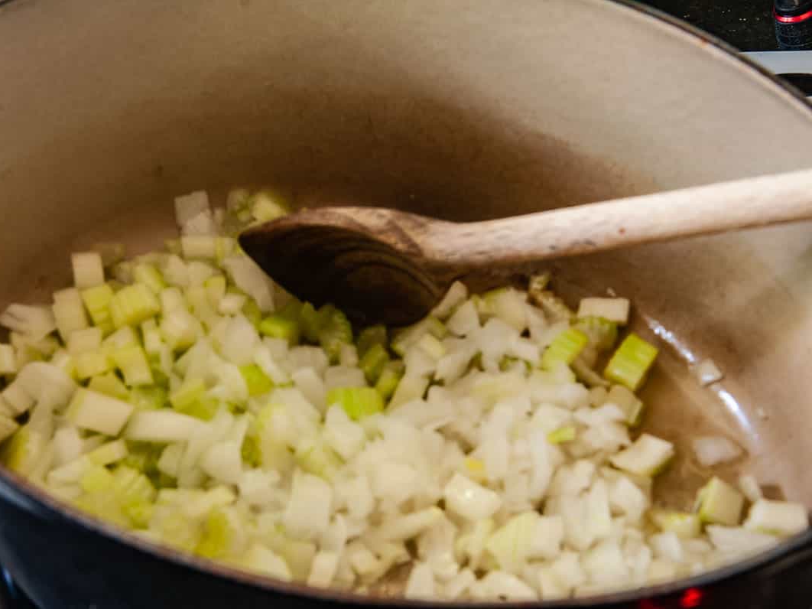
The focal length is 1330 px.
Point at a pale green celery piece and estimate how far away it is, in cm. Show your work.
Pixel: (98, 411)
Edge pixels: (69, 406), (128, 418)
Apparent size = √((128 - 69)² + (418 - 406)²) = 60 px
True size ≈ 1.6 cm
Depth = focal length · true size / apparent size = 1330 · 1.6 / 60 = 35.5 cm
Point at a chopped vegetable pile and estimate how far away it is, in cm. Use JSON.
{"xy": [354, 428], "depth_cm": 34.8}
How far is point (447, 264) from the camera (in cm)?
34.6
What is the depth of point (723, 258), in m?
0.370
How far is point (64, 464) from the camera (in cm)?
34.2
